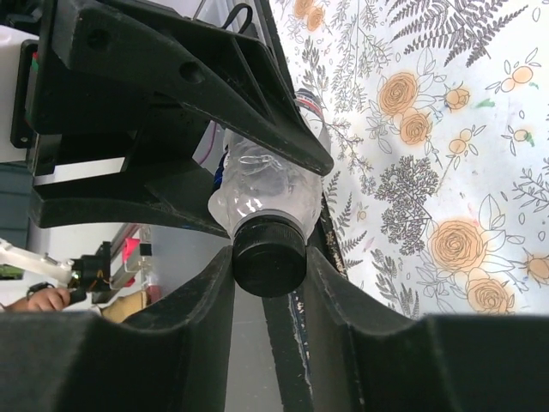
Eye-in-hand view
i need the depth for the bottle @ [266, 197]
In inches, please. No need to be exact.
6 in

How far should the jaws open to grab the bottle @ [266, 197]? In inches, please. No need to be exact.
2 in

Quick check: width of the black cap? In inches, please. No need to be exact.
1 in

